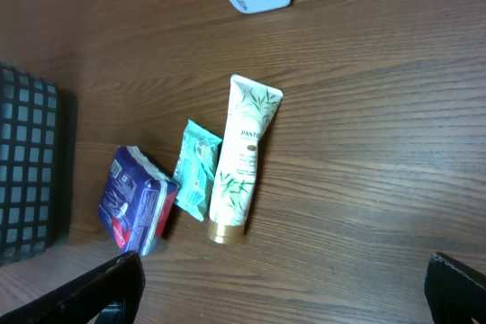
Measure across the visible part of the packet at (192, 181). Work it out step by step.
Actual size ~ 12.4 cm
Endpoints: (186, 210), (204, 129)
Apparent size = sqrt((204 - 186)**2 + (210 - 129)**2) = 83 px
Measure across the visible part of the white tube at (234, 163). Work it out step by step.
Actual size ~ 20.9 cm
Endpoints: (213, 239), (257, 83)
Apparent size = sqrt((257 - 213)**2 + (239 - 83)**2) = 162 px
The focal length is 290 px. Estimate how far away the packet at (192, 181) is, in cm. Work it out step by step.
Depth = focal length * actual size / apparent size = 290 * 12.4 / 83 = 43.3 cm
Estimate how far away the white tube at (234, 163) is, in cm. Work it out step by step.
Depth = focal length * actual size / apparent size = 290 * 20.9 / 162 = 37.4 cm
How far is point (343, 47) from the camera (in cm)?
36.9
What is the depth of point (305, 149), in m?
0.38
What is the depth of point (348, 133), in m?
0.36
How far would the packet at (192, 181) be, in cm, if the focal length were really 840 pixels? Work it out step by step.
Depth = focal length * actual size / apparent size = 840 * 12.4 / 83 = 125.5 cm
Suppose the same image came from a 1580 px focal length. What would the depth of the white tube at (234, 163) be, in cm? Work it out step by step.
Depth = focal length * actual size / apparent size = 1580 * 20.9 / 162 = 203.8 cm
